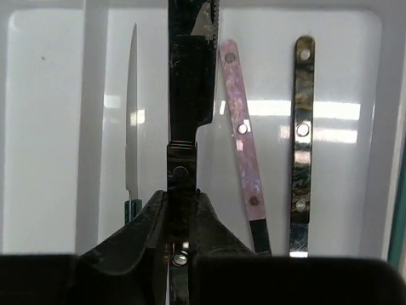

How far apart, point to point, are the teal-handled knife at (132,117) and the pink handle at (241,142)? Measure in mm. Approximately 78 millimeters.
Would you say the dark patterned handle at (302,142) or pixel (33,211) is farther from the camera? Pixel (33,211).
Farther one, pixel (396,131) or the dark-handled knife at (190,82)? Pixel (396,131).
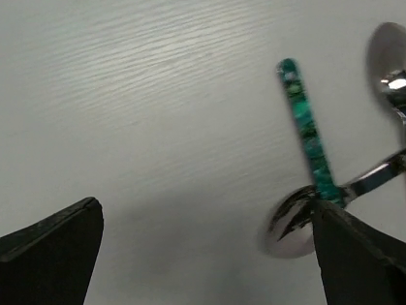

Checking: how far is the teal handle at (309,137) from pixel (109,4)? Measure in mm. Approximately 152 millimeters.
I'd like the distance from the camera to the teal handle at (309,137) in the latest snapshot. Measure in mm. Approximately 245 millimeters.
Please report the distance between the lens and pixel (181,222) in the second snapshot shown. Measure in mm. Approximately 257 millimeters.
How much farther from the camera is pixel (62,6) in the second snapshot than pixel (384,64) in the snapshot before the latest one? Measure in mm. 38 millimeters.
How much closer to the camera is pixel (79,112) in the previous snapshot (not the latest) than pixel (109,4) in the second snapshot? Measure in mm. 33 millimeters.
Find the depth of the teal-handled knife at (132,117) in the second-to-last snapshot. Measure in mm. Approximately 233 millimeters.
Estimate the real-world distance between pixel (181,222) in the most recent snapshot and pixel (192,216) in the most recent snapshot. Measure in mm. Approximately 9 millimeters.
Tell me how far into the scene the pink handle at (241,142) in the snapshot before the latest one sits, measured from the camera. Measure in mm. Approximately 216 millimeters.
